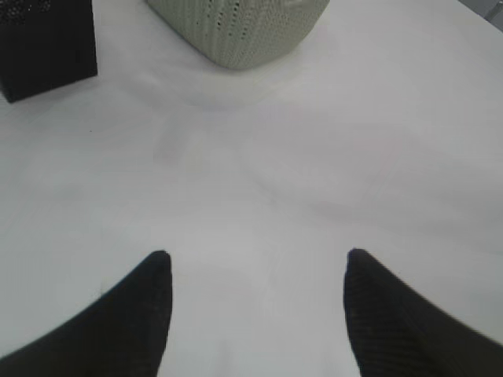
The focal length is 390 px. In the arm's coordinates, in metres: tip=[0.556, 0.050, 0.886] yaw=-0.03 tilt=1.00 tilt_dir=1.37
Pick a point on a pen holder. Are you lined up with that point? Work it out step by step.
Pen holder: at (46, 43)
Going straight down, the gripper lands at: (197, 354)
Error right in the picture ≈ -0.129 m
Error up in the picture ≈ 0.186 m
Picture right, in the arm's axes = (cos(yaw), sin(yaw)) = (cos(-0.03), sin(-0.03)) = (1.000, -0.030)
Picture up, in the arm's axes = (-sin(yaw), cos(yaw)) = (0.030, 1.000)
Move = error right × picture right + error up × picture up = -0.129 × (1.000, -0.030) + 0.186 × (0.030, 1.000) = (-0.123, 0.190) m
New position = tip + move = (0.556, 0.050) + (-0.123, 0.190) = (0.433, 0.240) m
Distance to move = √((-0.123)² + 0.190²) = 0.226 m
Lined up (within 0.02 m)? 0.226 ≥ 0.02, so no
